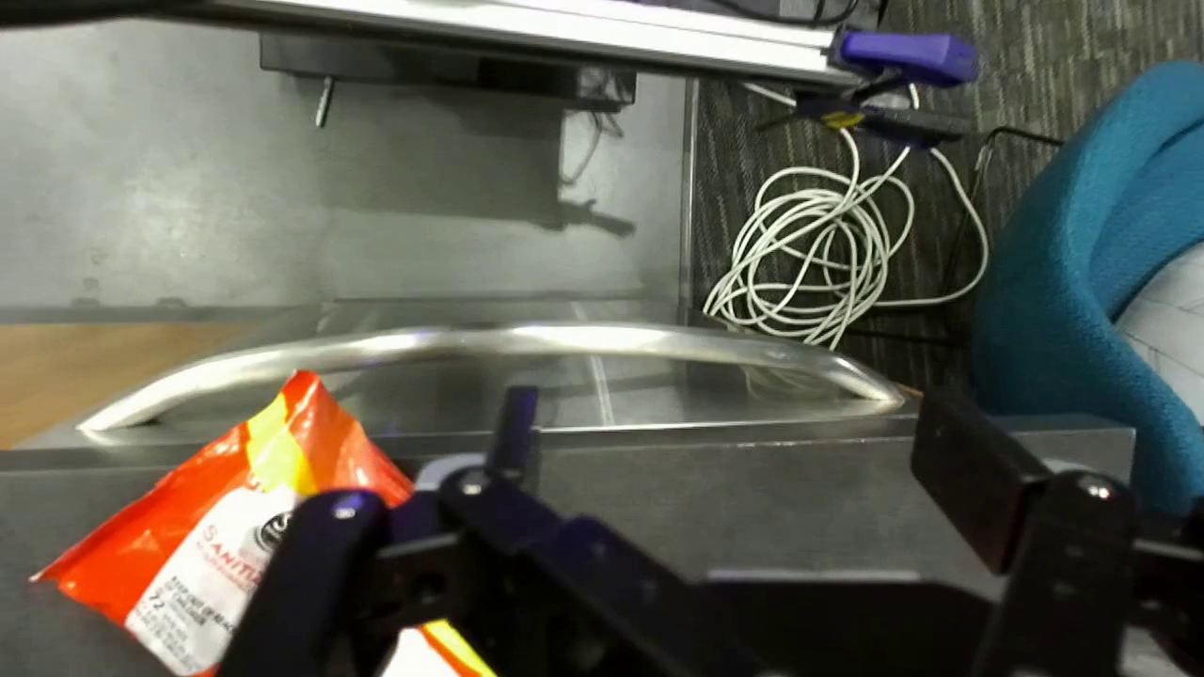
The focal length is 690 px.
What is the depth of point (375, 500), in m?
0.109
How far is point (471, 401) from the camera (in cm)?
48.8
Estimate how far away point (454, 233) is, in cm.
130.5
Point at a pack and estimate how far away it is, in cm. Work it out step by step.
Position in the image: (225, 547)
Opposite edges: (121, 626), (357, 422)
Span in the image = sqrt((357 - 121)^2 + (626 - 422)^2) = 312 px
Real span ≈ 14.3 cm
Depth = focal length * real span / span in the image = 690 * 14.3 / 312 = 31.6 cm
